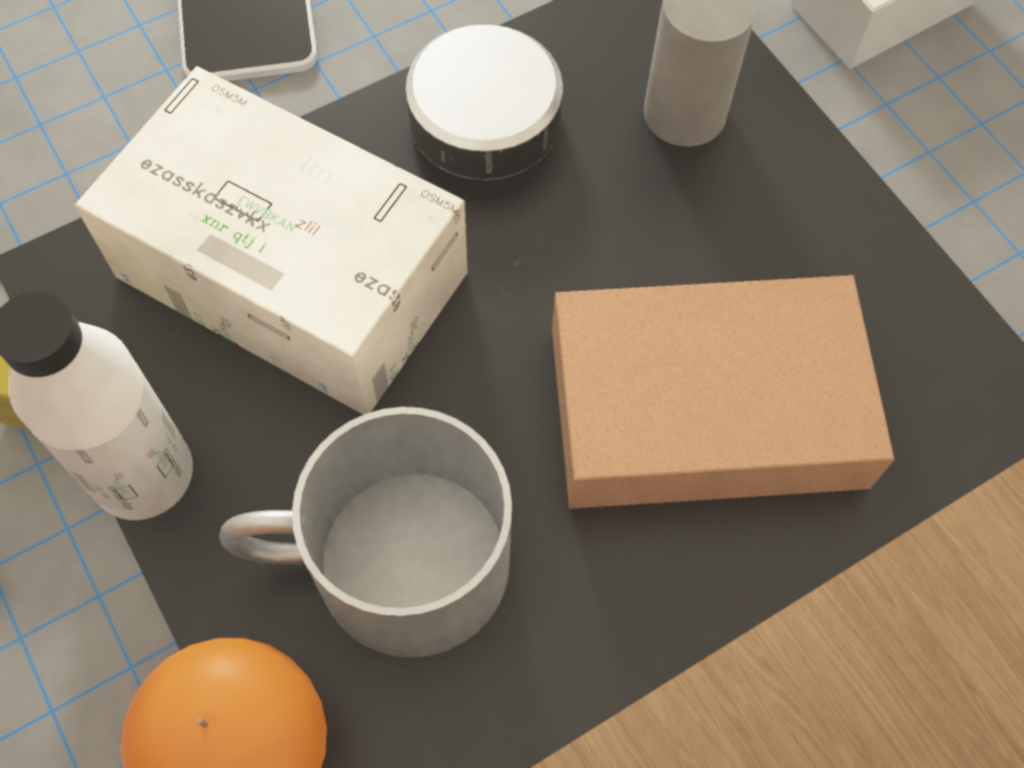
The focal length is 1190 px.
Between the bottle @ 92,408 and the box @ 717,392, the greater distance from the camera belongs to the box.
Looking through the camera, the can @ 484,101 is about 638 mm away.
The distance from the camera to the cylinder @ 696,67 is 610 mm.
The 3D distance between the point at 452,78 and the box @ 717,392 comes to 228 mm.
